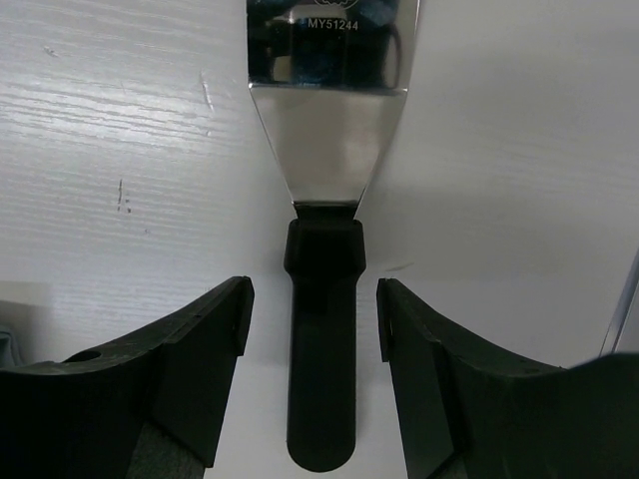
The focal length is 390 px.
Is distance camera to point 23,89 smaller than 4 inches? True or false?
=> false
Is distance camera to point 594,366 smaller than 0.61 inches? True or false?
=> false
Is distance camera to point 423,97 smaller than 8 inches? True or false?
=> true
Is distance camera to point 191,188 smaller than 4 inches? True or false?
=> false
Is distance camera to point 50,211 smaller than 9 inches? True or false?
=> true
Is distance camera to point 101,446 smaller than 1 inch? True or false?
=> false
